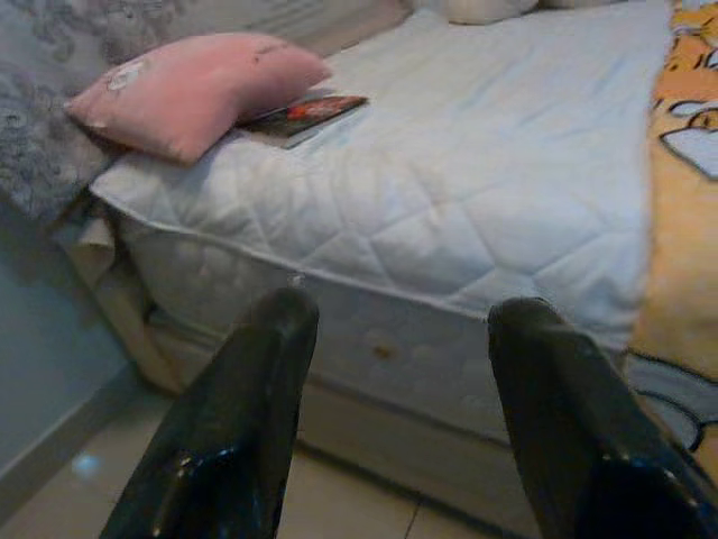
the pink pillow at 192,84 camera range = 0.686 m.
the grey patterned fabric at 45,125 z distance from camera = 0.733 m.
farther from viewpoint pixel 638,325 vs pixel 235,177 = Pixel 235,177.
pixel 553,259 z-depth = 0.452 m.
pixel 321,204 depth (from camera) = 0.578 m.
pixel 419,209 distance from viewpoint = 0.527 m.
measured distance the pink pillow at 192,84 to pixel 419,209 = 0.415 m.
